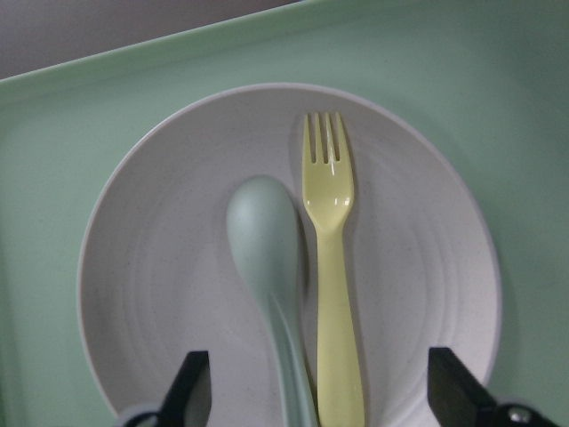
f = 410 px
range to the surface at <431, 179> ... 19.1cm
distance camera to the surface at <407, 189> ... 20.1cm
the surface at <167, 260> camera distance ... 22.0cm
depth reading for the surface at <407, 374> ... 20.6cm
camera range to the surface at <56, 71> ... 24.0cm
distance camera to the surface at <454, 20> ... 20.7cm
